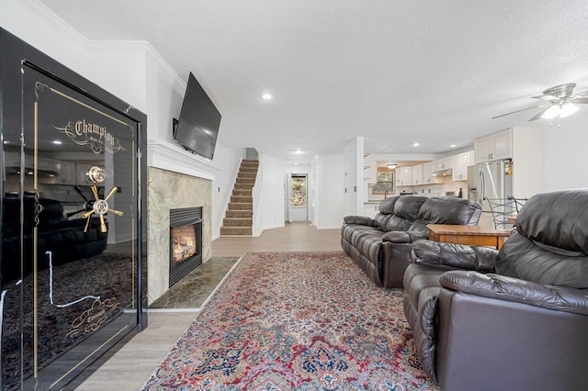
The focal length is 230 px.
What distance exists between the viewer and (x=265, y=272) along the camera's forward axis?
2990 mm

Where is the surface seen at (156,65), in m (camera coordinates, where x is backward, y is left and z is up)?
(-2.21, 1.32, 1.25)

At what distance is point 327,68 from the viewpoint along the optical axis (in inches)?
94.2

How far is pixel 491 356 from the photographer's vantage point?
1015mm

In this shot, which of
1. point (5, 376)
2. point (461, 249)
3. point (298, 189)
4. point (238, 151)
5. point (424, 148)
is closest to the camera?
point (5, 376)

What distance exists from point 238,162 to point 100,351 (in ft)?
22.0

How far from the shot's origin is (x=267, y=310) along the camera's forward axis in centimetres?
199

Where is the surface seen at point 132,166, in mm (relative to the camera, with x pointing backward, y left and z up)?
(-1669, 1173, 210)

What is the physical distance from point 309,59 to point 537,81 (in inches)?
108

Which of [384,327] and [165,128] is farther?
[165,128]

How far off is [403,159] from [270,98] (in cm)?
568

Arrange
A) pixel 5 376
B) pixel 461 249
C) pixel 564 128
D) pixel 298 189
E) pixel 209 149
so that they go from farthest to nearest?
pixel 298 189
pixel 564 128
pixel 209 149
pixel 461 249
pixel 5 376

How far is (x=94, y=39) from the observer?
2.00 metres

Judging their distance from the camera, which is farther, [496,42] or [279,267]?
[279,267]

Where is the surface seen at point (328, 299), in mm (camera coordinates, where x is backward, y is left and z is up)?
(-2188, -328, -994)

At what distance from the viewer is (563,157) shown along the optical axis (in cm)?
419

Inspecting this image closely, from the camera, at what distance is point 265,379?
1.25m

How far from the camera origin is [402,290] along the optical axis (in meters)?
2.38

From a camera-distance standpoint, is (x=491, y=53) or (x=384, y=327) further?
(x=491, y=53)

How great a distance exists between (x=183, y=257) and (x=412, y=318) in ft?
8.13

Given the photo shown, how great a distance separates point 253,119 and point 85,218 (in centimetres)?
310

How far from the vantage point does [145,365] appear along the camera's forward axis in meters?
1.38

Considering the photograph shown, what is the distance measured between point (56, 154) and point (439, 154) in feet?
28.2
